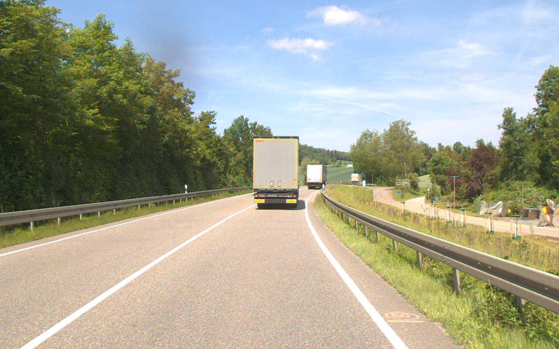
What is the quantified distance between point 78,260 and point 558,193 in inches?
2776

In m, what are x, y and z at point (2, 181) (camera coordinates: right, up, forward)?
(-10.21, -0.24, 21.98)

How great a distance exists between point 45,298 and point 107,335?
227cm

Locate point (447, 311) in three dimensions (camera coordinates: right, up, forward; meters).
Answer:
(1.93, -1.50, 6.82)

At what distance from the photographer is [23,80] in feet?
69.9

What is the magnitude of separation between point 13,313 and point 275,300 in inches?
127

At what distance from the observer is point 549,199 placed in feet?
231

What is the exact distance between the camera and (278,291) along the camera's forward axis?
8428 mm

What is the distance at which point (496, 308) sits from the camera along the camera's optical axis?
612 centimetres

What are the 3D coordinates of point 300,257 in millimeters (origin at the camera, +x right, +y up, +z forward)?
(439, -1634, 12245)

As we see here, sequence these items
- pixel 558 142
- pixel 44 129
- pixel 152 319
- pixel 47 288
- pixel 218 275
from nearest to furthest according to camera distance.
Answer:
1. pixel 152 319
2. pixel 47 288
3. pixel 218 275
4. pixel 44 129
5. pixel 558 142

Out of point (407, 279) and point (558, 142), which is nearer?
point (407, 279)

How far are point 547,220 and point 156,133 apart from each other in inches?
1643

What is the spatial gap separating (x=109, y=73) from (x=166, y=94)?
11.9 m

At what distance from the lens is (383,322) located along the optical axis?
21.7 ft

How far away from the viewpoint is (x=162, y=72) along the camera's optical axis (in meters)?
48.4

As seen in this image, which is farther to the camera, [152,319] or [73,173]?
[73,173]

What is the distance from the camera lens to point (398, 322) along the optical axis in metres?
6.56

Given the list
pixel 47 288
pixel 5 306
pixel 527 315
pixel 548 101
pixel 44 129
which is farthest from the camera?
pixel 548 101

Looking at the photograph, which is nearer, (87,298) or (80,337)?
(80,337)

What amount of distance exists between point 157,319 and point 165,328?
1.73 feet

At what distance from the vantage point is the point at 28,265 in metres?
11.1

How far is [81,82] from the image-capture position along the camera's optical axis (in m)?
26.9
